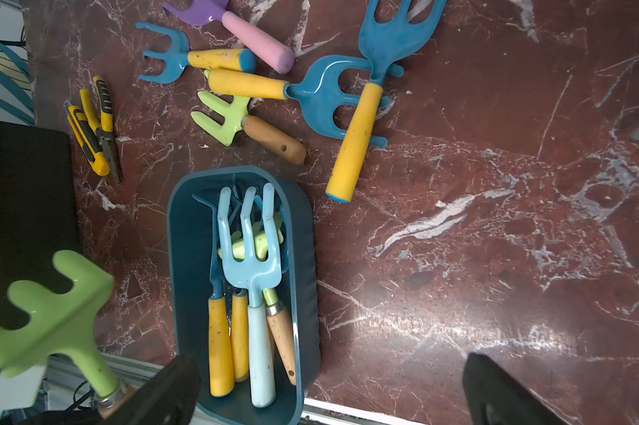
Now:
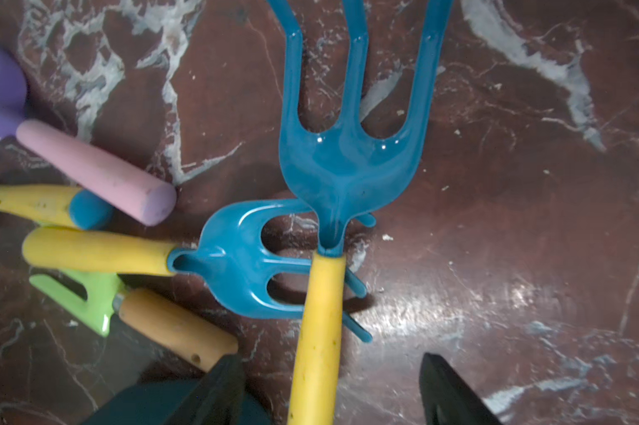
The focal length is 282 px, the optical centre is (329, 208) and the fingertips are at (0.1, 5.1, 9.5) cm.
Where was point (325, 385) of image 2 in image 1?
[357, 154]
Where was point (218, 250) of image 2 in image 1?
[313, 85]
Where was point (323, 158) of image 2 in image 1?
[382, 36]
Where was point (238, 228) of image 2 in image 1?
[327, 71]
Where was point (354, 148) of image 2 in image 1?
[399, 30]
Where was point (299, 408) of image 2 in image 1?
[339, 166]
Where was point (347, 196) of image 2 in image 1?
[391, 53]
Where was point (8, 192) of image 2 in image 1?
[203, 51]
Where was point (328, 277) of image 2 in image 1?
[371, 92]
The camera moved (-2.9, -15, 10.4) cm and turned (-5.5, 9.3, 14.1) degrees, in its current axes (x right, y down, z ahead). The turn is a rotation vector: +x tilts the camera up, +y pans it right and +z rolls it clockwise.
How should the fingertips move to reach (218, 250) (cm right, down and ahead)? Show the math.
In image 1: (313, 85)
Lens distortion: small, but non-square pixels can throw off triangulation
Estimated depth ≈ 15.8 cm
Right of the camera ≈ -6.2 cm
Down from the camera ≈ 2.2 cm
From the fingertips = (right, down, depth) - fingertips = (-6.2, 2.2, 15.8) - (0.1, 5.1, 9.5) = (-6.3, -2.9, 6.3) cm
Between the fingers? no
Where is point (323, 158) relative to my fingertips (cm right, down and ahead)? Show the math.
In image 1: (382, 36)
Lens distortion: small, but non-square pixels can throw off triangulation
Estimated depth ≈ 13.7 cm
Right of the camera ≈ -0.3 cm
Down from the camera ≈ -2.2 cm
From the fingertips = (right, down, depth) - fingertips = (-0.3, -2.2, 13.7) - (0.1, 5.1, 9.5) = (-0.4, -7.3, 4.2) cm
Between the fingers? no
